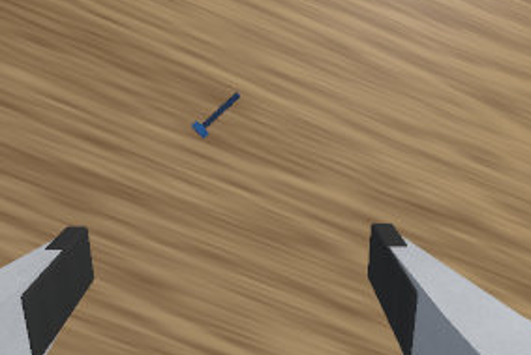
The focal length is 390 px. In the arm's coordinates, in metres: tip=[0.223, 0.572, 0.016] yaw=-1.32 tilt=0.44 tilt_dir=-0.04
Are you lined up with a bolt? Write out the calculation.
Bolt: pixel (214, 115)
Spot straight below the gripper: (225, 243)
Offset right in the image ≈ -0.005 m
Offset up in the image ≈ 0.051 m
Image right, in the arm's axes = (cos(yaw), sin(yaw)) = (cos(-1.32), sin(-1.32)) = (0.248, -0.969)
Image up, in the arm's axes = (-sin(yaw), cos(yaw)) = (0.969, 0.248)
Move = offset right * image right + offset up * image up = -0.005 * (0.248, -0.969) + 0.051 * (0.969, 0.248) = (0.048, 0.017) m
Goal = tip + move = (0.223, 0.572) + (0.048, 0.017) = (0.271, 0.589) m
Distance to move = sqrt(0.048^2 + 0.017^2) = 0.051 m
Lined up (within 0.02 m)? 0.051 >= 0.02, so no
